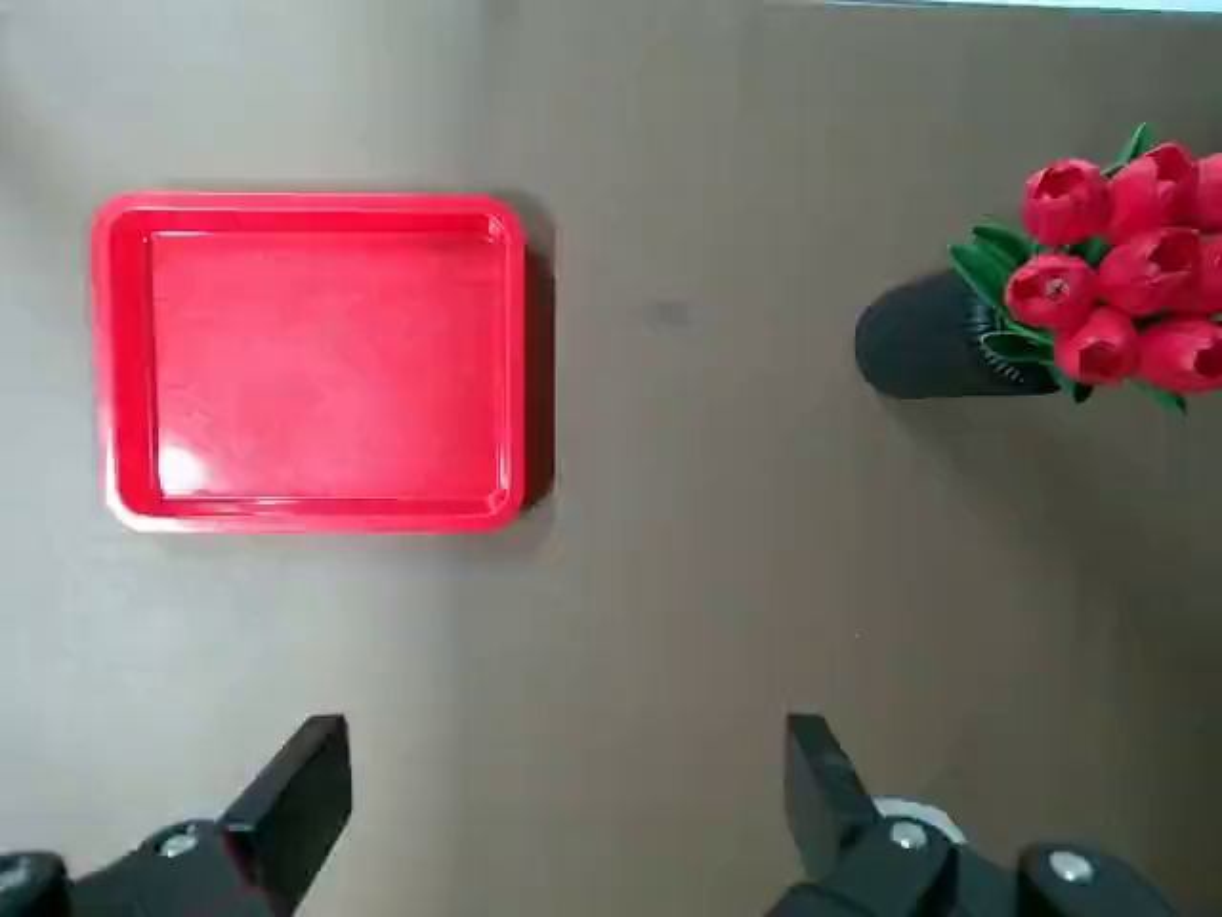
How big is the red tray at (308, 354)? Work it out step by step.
Real span ≈ 33.1 cm
Edge pixels: (96, 362), (522, 362)
Span in pixels = 522 - 96 = 426 px
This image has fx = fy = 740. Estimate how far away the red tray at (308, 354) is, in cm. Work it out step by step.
Depth = focal length * real span / span in pixels = 740 * 33.1 / 426 = 57.5 cm
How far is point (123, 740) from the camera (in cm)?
62.1
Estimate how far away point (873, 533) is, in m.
0.64
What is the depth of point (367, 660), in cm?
62.7
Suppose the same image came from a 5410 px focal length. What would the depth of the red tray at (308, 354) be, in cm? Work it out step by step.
Depth = focal length * real span / span in pixels = 5410 * 33.1 / 426 = 420.4 cm
